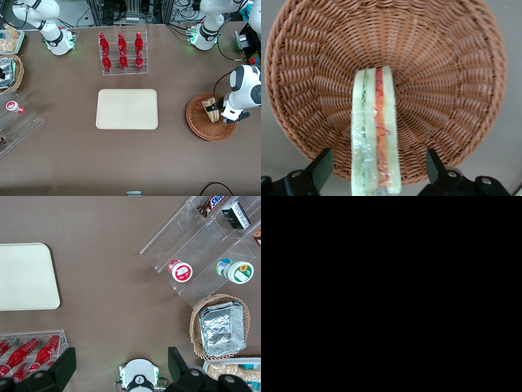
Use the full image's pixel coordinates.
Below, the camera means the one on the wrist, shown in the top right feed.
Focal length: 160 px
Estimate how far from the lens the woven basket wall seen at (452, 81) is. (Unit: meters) Approximately 0.233 m.
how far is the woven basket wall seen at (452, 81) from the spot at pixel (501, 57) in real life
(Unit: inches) Approximately 2.7 in.
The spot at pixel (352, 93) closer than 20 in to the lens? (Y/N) Y.
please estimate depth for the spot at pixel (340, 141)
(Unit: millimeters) Approximately 263 mm.
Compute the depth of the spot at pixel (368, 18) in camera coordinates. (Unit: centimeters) Approximately 20.4 cm.
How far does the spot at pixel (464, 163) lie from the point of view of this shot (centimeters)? Approximately 29.3 cm.
